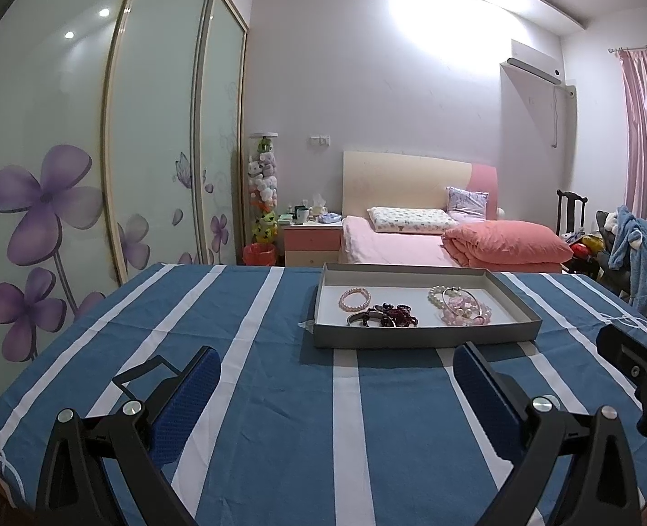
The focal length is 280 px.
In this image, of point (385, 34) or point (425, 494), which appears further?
point (385, 34)

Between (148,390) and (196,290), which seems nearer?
(148,390)

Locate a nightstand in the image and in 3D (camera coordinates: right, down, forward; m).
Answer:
(314,240), at (-0.071, -0.170, 2.143)

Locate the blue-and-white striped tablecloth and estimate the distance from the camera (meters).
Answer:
(257, 380), 0.274 meters

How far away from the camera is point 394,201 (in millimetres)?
2292

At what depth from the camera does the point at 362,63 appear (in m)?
1.959

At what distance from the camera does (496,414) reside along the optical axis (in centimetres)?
6.4

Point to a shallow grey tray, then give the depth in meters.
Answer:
(425,337), 0.314 meters

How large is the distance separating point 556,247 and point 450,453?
153.2 centimetres

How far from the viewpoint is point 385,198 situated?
7.501ft

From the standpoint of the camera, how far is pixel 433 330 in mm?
310

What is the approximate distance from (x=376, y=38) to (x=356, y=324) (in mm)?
2583

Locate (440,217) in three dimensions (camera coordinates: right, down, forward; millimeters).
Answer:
(915, -360, 2051)

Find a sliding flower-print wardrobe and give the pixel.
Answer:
(65, 197)

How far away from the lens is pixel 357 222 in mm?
2176

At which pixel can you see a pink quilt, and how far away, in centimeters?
(506, 240), 121.2 centimeters

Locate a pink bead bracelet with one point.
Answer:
[354, 297]

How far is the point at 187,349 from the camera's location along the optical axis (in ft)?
1.024

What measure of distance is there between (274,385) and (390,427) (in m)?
0.124

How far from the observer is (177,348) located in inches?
12.23

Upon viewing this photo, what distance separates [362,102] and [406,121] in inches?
16.17

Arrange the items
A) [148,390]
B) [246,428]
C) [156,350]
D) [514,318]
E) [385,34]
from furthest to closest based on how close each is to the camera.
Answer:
1. [385,34]
2. [514,318]
3. [156,350]
4. [148,390]
5. [246,428]

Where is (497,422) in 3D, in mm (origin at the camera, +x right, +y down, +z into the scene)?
(52, 49, 63)
